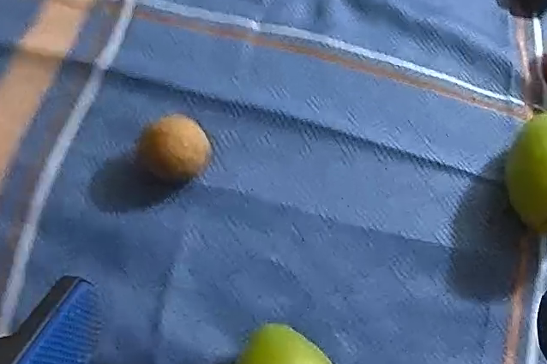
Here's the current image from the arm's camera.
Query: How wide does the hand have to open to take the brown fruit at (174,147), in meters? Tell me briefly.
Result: The brown fruit at (174,147) measures 0.025 m across.
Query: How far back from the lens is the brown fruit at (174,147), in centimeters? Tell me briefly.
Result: The brown fruit at (174,147) sits 18.3 cm from the camera.
